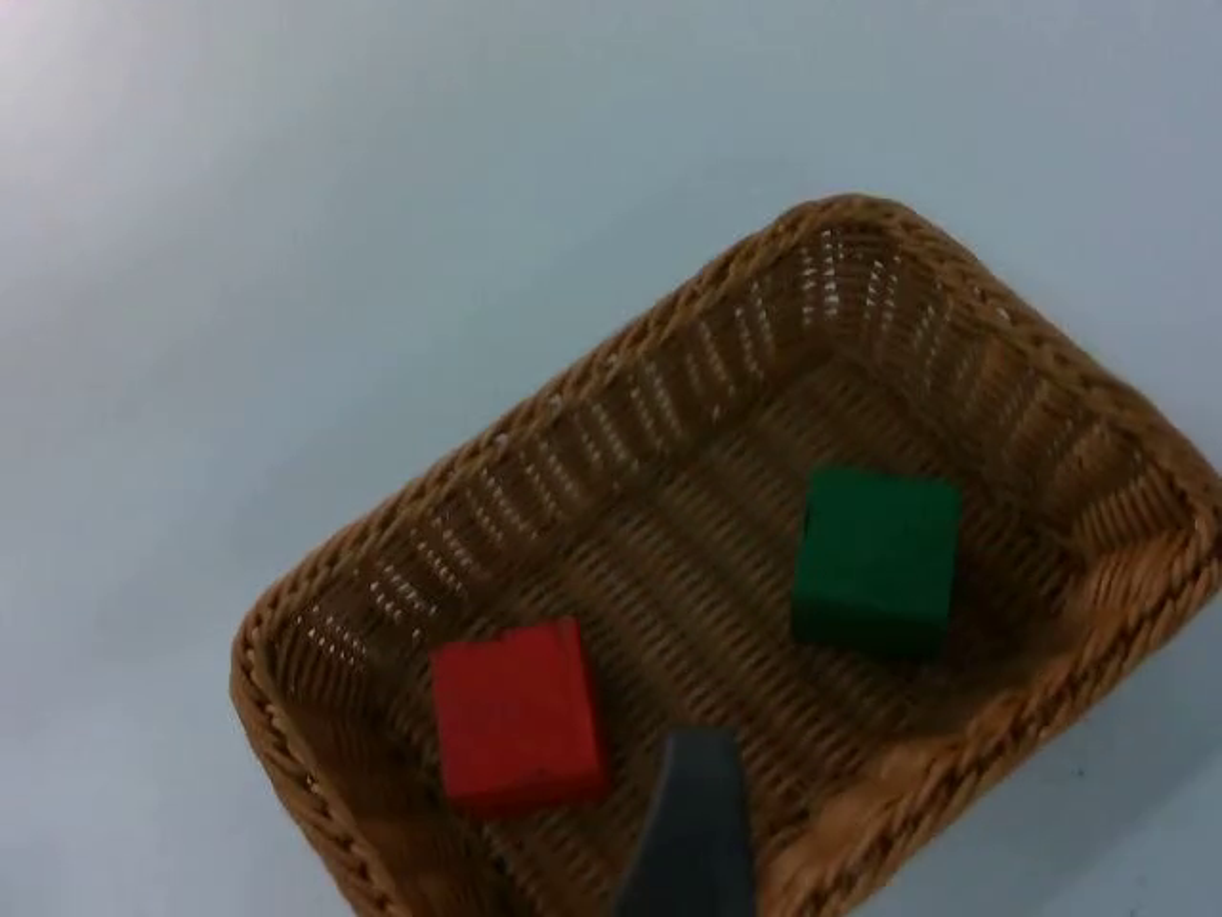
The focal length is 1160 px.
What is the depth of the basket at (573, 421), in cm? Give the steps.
Physical span ≈ 19.4 cm
Edges: (558, 378), (906, 859)
Span in the image = √((906 - 558)² + (859 - 378)²) = 594 px
Distance = focal length × physical span / span in the image = 1160 × 19.4 / 594 = 37.9 cm
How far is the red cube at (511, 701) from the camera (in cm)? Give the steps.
Physical span ≈ 5.9 cm
Edges: (499, 636), (533, 810)
Span in the image = √((533 - 499)² + (810 - 636)²) = 177 px
Distance = focal length × physical span / span in the image = 1160 × 5.9 / 177 = 38.7 cm
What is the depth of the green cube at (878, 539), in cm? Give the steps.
Physical span ≈ 6.1 cm
Edges: (864, 651), (887, 475)
Span in the image = √((887 - 864)² + (651 - 475)²) = 177 px
Distance = focal length × physical span / span in the image = 1160 × 6.1 / 177 = 40.0 cm
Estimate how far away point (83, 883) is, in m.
0.424
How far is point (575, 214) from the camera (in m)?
0.517
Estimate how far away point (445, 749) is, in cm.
36.3
